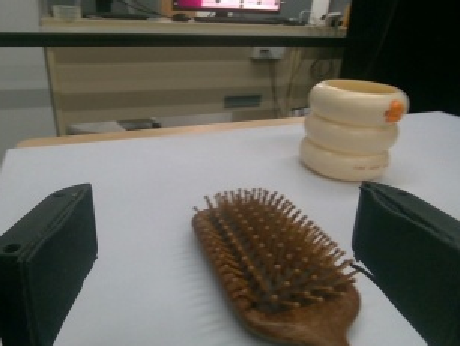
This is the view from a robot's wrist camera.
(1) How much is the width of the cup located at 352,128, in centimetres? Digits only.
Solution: 10
